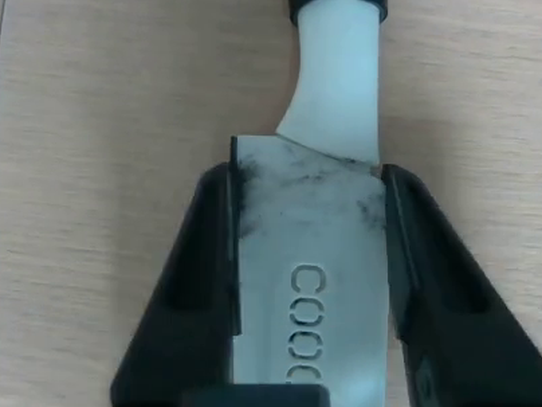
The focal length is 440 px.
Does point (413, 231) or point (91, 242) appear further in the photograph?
point (91, 242)

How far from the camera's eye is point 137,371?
0.073m

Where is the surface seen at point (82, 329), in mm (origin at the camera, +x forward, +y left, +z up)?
(136, 58, -39)

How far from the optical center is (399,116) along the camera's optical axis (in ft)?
0.464

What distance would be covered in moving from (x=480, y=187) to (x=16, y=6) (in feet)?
0.536

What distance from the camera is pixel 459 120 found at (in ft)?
0.466

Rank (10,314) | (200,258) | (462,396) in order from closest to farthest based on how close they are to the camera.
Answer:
(462,396) < (200,258) < (10,314)

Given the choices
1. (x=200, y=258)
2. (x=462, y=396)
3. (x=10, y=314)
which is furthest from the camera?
(x=10, y=314)

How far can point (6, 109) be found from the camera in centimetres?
13.9

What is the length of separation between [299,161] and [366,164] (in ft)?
0.064

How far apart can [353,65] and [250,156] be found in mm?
42

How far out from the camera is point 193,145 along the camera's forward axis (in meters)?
0.140

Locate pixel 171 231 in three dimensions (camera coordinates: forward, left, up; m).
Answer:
(0.138, 0.031, -0.009)

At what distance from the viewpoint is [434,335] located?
8.1 centimetres

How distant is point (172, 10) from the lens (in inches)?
5.62

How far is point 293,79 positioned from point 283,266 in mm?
62

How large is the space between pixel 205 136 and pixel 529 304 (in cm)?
11.7

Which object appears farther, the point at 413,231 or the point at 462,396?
the point at 413,231

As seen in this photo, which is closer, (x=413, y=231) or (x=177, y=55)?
(x=413, y=231)

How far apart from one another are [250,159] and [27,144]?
0.074m

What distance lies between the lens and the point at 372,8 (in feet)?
0.425

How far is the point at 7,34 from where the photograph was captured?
141mm

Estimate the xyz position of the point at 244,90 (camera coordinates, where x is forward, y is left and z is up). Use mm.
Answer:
(141, 9, 37)
